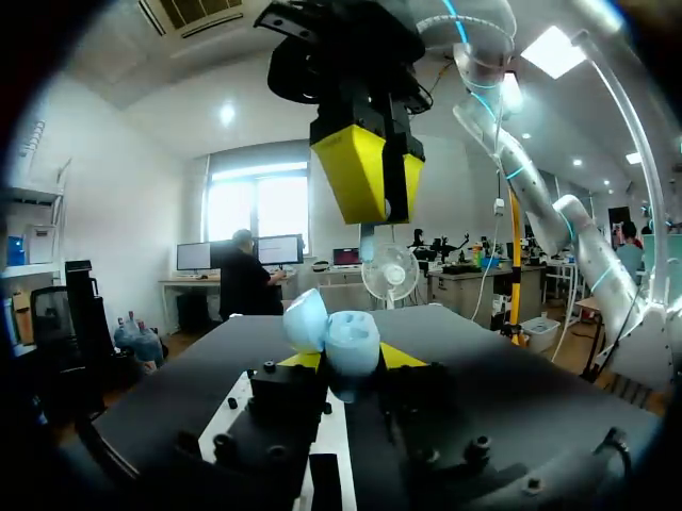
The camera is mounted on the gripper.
Give me the direct distance from the surface at <345, 290> to the surface at <483, 399>. 219 cm
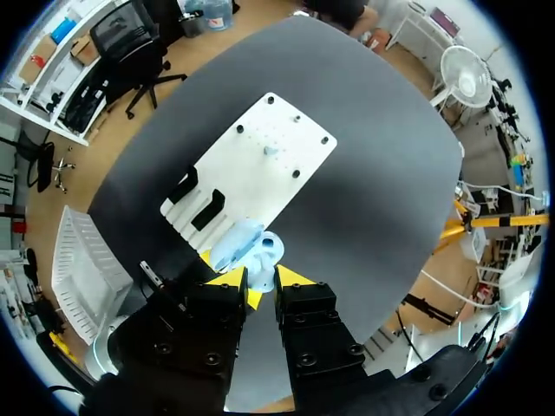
Give me the direct distance from the surface at <239, 110> to the surface at <138, 100>. 142 cm
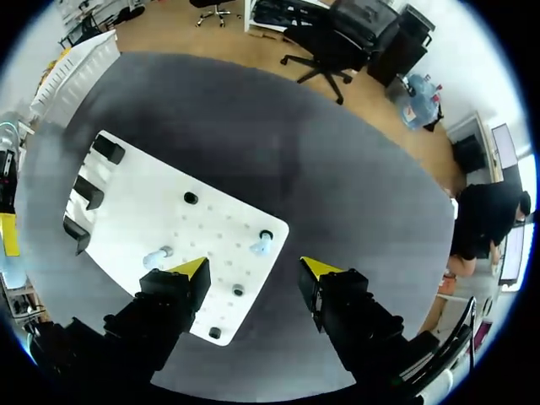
Give me the direct distance from the surface at <328, 261> to the surface at <369, 223>. 7 cm
